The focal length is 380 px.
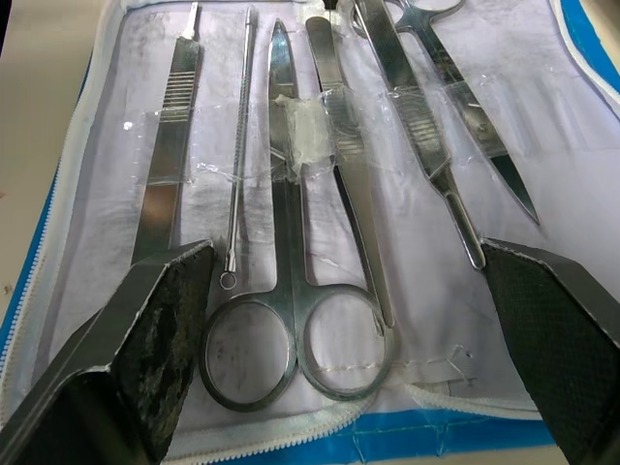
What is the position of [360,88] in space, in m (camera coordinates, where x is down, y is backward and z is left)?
(-0.047, -0.129, -0.018)

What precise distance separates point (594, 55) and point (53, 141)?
18.3cm

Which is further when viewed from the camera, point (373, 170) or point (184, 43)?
point (184, 43)

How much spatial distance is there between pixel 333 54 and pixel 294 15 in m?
0.029

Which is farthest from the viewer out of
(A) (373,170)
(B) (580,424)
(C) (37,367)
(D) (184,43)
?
(D) (184,43)

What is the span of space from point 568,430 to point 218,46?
0.492 ft

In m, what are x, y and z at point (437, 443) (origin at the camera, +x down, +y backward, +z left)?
(0.047, -0.083, -0.028)

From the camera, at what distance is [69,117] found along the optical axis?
0.421 feet

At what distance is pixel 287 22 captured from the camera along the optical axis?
0.484 feet

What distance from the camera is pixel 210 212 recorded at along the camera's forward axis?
0.108 m

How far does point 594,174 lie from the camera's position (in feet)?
0.352

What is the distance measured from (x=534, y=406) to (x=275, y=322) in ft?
0.202

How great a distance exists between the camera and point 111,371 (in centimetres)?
5.4

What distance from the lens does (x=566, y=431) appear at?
6.7 cm

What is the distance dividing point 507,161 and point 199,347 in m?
0.100

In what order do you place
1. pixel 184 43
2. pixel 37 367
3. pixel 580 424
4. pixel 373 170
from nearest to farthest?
pixel 580 424 → pixel 37 367 → pixel 373 170 → pixel 184 43

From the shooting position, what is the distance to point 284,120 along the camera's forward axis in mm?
123

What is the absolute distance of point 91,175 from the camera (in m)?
0.115

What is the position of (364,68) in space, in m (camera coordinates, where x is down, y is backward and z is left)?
(-0.056, -0.134, -0.020)

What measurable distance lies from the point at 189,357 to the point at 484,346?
68 mm

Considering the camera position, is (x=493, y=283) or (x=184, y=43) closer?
(x=493, y=283)

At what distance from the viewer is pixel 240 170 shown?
0.114 m
